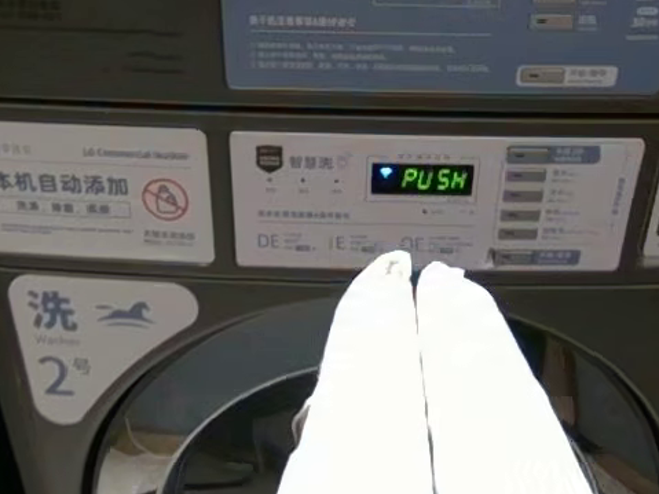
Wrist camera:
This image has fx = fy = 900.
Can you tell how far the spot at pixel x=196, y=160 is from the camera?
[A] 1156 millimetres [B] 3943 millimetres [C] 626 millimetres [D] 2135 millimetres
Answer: C
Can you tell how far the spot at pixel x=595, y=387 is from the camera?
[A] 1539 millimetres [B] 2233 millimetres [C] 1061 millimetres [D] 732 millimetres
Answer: D
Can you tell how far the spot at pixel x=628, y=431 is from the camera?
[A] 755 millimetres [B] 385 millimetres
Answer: A
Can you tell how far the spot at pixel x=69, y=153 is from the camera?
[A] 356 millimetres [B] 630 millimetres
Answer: B
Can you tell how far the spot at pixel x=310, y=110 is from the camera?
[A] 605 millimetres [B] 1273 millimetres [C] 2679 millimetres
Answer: A
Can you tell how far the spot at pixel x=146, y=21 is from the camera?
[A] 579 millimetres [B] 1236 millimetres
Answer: A
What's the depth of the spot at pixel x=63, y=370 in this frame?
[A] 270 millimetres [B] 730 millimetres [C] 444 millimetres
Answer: B
